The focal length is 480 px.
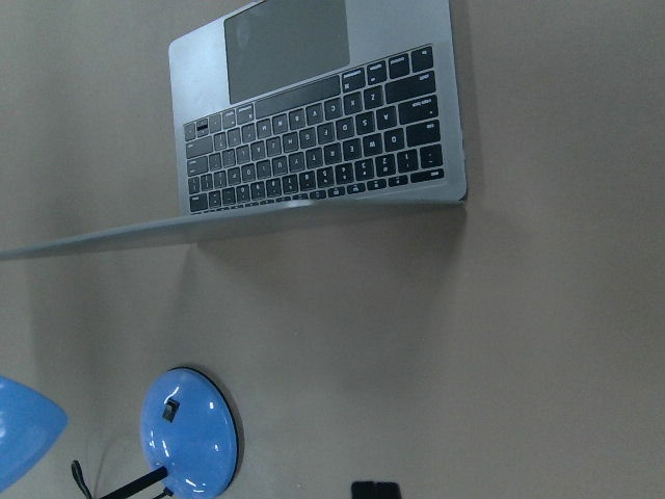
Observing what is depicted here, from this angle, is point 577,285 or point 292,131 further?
point 292,131

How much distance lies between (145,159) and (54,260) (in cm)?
23.3

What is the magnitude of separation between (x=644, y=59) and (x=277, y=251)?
1.027 feet

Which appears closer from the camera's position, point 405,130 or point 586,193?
point 586,193

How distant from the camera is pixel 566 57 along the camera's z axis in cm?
31.7

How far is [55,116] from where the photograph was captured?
2.139 feet

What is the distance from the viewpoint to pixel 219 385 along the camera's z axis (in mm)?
497

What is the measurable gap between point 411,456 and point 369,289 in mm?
137

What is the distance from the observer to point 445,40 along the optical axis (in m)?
0.352

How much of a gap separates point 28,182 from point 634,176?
0.745m

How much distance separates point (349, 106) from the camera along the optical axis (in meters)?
0.395

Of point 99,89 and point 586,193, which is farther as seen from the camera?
point 99,89

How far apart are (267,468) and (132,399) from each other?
8.31 inches

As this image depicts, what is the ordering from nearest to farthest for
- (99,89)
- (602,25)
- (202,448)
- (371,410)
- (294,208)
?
(294,208)
(602,25)
(371,410)
(202,448)
(99,89)

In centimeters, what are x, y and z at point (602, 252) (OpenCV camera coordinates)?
(17.3, 0.3, 31.0)

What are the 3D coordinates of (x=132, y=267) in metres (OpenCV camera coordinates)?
(-0.238, 0.023, 0.569)

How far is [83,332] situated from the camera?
62.6 centimetres

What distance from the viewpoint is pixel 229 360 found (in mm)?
488

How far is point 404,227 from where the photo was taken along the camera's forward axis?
382mm

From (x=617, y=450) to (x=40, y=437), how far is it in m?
0.358

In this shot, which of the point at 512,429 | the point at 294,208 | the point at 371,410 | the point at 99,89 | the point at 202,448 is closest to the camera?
the point at 294,208

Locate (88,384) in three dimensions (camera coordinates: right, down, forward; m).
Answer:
(-0.318, 0.177, 0.623)

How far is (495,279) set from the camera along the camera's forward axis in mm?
345
